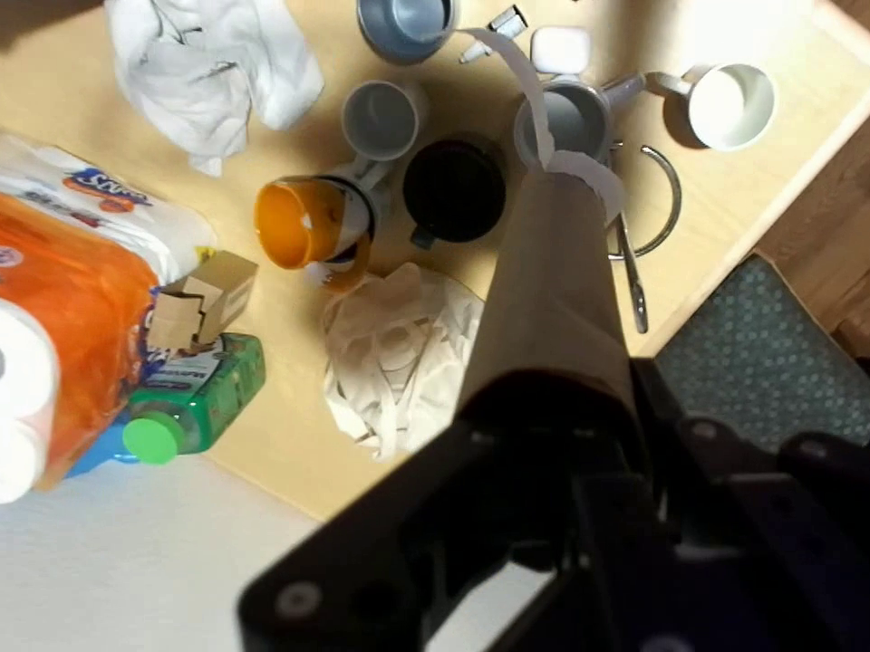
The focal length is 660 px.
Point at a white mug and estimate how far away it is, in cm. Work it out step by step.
Position in the image: (728, 91)
Edge pixels: (713, 66), (719, 150)
Span in pixels = √((719 − 713)² + (150 − 66)²) = 84 px
Actual span ≈ 7.7 cm
Depth = focal length × actual span / span in pixels = 660 × 7.7 / 84 = 60.5 cm
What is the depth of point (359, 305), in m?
0.77
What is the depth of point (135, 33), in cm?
65.0
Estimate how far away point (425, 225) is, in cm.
67.3
